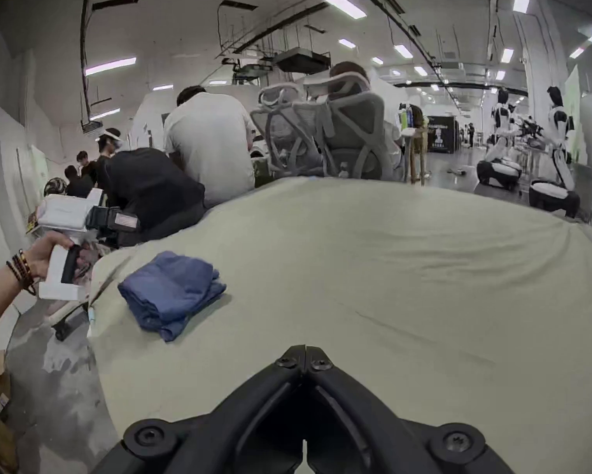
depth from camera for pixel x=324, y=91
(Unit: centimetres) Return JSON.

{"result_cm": 83.8}

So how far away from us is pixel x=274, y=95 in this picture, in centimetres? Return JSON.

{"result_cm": 128.4}

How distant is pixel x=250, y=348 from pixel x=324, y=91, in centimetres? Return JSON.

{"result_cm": 98.9}

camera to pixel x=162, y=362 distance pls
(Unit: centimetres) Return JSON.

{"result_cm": 24.8}

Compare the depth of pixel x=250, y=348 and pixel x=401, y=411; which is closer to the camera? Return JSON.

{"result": "pixel x=401, y=411"}

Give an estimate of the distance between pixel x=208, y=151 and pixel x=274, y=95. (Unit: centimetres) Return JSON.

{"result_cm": 69.4}

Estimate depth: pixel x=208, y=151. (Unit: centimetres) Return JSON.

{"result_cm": 93.2}

